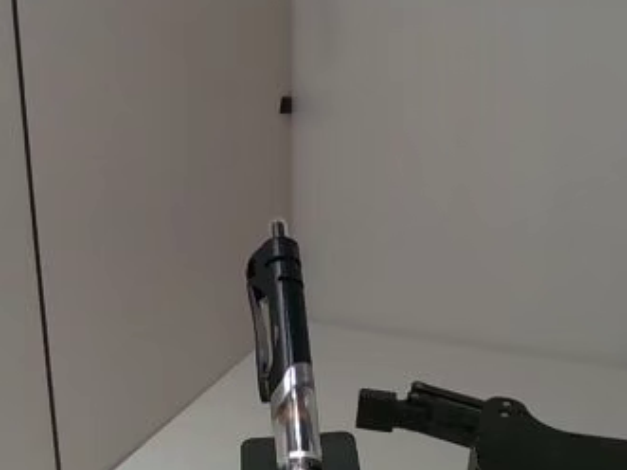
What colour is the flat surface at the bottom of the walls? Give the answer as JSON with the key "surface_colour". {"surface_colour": "white"}
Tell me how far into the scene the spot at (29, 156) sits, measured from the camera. about 46.3 centimetres
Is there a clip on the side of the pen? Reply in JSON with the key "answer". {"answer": "yes"}
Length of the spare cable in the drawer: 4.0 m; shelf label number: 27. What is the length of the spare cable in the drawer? The spare cable in the drawer is 4.0 m long.
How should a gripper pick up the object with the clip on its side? Gently, around the barrel
